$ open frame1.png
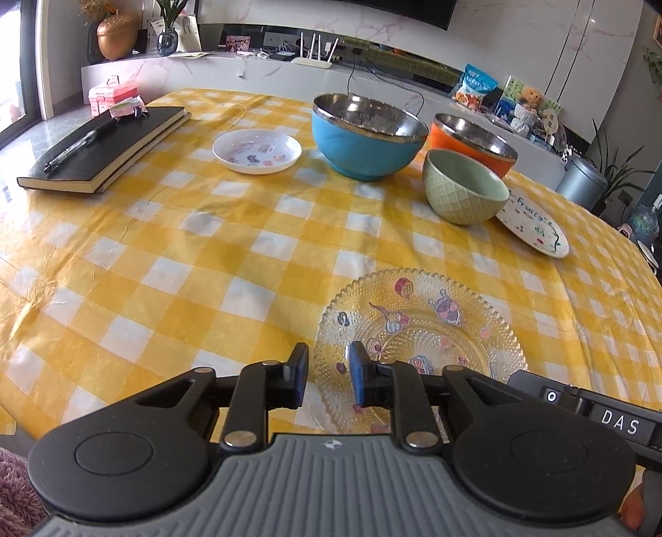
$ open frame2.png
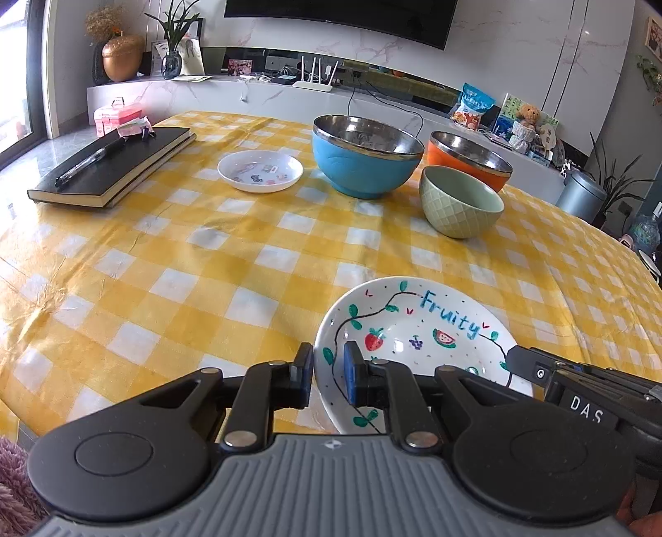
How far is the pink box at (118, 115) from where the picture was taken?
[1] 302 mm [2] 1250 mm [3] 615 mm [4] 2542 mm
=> 2
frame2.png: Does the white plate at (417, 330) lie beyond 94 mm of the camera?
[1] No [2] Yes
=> 2
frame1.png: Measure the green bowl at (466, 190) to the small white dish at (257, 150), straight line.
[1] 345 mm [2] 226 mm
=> 2
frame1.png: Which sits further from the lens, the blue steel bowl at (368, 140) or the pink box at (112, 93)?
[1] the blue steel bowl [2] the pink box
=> 2
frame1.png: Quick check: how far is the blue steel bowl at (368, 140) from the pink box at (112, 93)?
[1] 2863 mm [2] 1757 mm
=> 2
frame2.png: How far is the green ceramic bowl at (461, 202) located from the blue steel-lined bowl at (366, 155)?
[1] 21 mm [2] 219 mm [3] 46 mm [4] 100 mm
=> 4
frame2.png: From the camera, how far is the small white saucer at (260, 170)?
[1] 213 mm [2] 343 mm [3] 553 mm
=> 2
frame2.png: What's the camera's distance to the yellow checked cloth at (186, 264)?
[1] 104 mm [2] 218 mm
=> 2
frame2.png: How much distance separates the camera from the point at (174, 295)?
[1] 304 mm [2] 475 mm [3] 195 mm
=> 3
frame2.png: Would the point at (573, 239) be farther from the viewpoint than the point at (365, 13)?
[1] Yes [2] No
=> 2
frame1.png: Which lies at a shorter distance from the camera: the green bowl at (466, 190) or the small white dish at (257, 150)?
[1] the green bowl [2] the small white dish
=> 1
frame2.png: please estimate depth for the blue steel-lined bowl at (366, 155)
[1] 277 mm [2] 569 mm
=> 1
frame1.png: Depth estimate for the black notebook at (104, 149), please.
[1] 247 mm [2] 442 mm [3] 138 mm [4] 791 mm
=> 1
